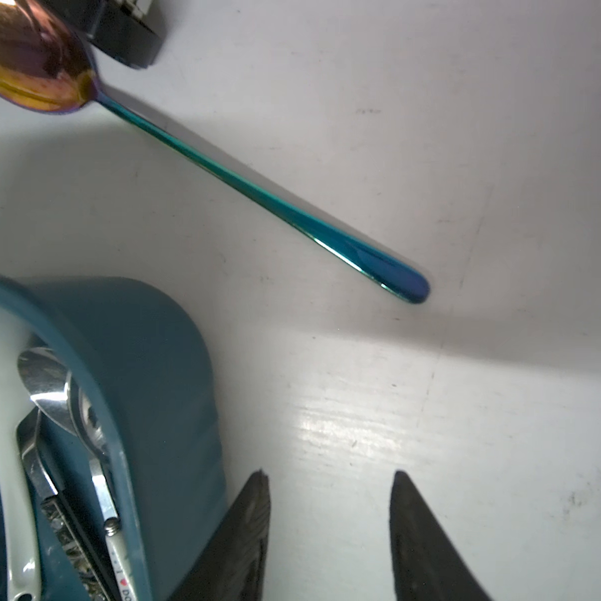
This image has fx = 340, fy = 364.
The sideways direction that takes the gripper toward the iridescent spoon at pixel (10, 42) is left.
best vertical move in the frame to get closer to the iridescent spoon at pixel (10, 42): up
